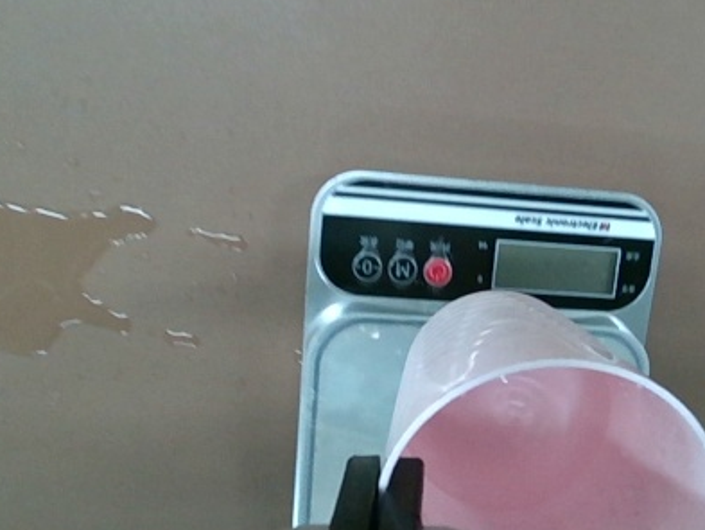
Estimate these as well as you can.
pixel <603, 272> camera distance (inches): 11
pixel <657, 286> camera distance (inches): 12
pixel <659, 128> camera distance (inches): 11
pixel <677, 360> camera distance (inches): 13
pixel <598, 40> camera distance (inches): 11
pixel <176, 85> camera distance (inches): 11
